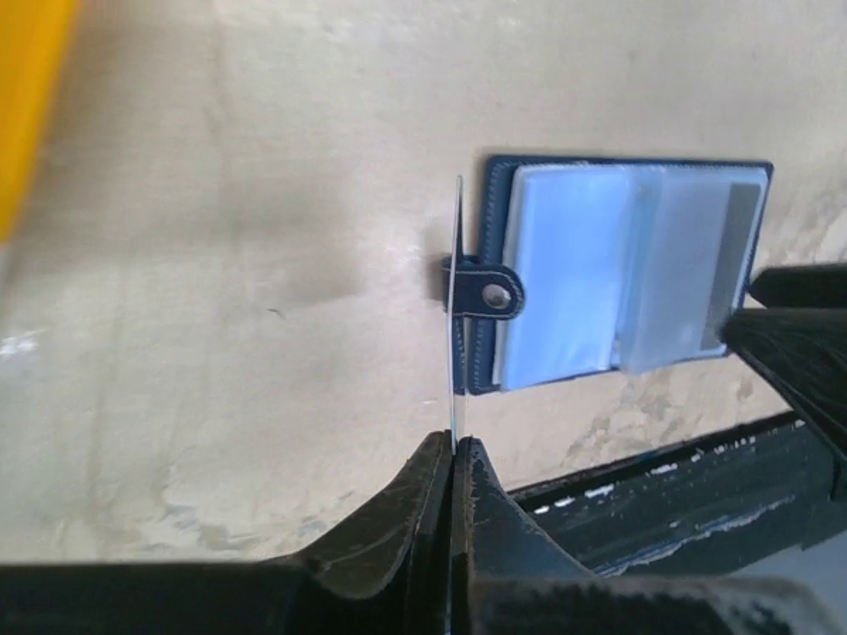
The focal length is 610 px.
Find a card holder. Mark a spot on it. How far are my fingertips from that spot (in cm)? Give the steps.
Where the fingertips would meet: at (455, 445), depth ~ 14.8 cm
Card holder: at (618, 237), depth ~ 26.9 cm
Forward = object depth - fingertip depth = 26.9 - 14.8 = 12.1 cm
Right of the fingertips ~ 6.5 cm
Down from the fingertips ~ -7.2 cm
Total distance = sqrt(forward**2 + right**2 + down**2) = sqrt(12.1**2 + 6.5**2 + (-7.2)**2) = 15.5 cm
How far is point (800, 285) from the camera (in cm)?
23.3
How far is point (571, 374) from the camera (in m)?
0.292
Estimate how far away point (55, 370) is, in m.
0.201
